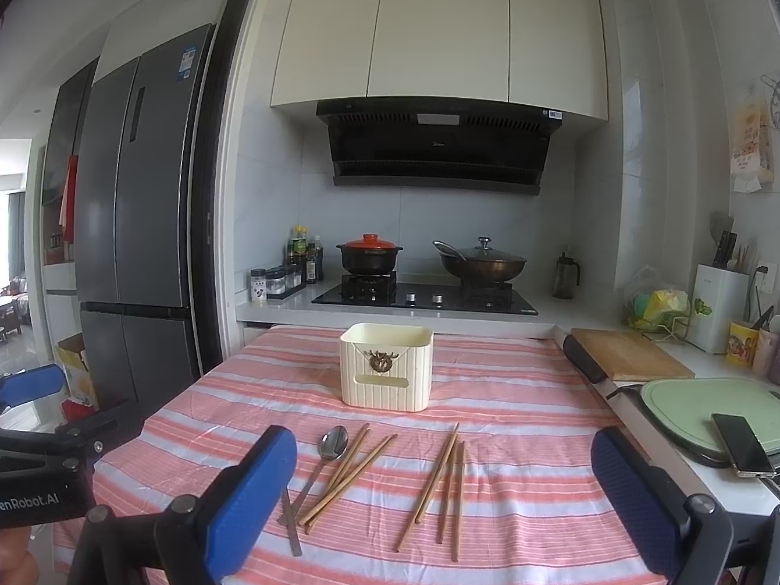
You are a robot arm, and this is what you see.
1. Before I do anything, I need to know how wide the cream ribbed basket at (x=385, y=361) is. (Unit: centimetres) Round it. Leave out the unit.
16
2. Say which is nearer to the lens: the spoon at (x=333, y=442) or the cream ribbed basket at (x=385, y=361).
spoon
3. Depth to the wooden cutting board at (x=624, y=355), please. (Unit: centimetres) Round it. Leave out the unit.
74
